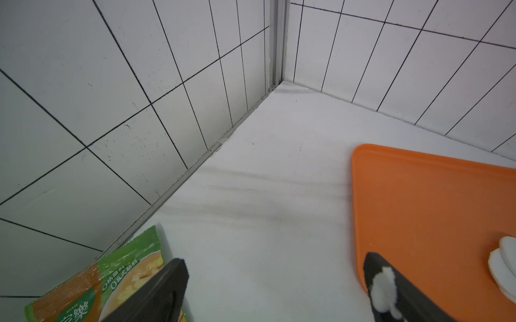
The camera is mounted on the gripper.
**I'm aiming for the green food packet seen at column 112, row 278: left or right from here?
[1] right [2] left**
2

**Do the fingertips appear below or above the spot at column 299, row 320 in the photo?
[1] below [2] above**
2

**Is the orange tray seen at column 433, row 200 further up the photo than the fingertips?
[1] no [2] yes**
2

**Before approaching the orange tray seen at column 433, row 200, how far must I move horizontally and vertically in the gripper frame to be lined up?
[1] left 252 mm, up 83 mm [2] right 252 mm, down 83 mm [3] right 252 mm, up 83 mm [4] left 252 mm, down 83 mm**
2

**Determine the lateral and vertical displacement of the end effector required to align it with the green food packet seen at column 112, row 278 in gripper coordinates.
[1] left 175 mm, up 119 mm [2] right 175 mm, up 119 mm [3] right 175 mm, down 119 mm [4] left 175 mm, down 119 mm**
4

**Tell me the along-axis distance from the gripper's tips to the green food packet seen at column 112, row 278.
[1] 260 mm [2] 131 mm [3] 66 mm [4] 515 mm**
3

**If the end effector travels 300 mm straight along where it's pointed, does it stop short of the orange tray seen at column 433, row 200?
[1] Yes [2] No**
2

